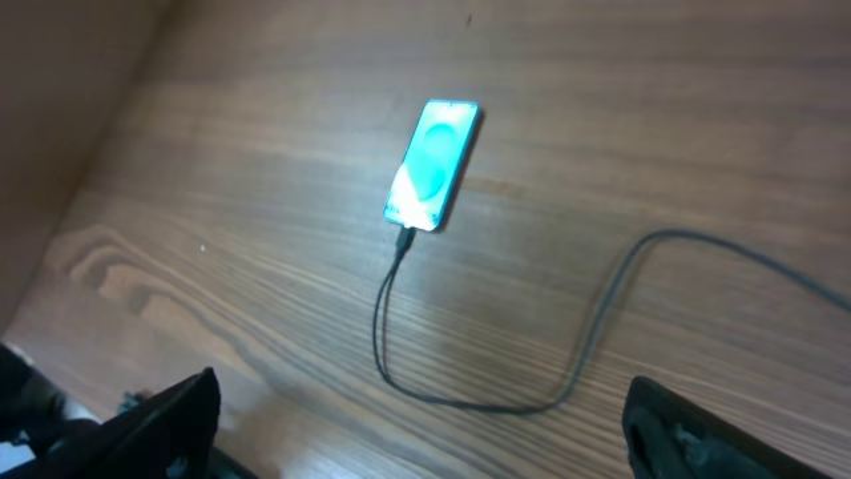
Operator: Find the distance between the phone and the camera. [m]
Robot: Maybe 0.466 m.
Operator: In order to align with the phone, should the arm translate left or right?
Robot: Right.
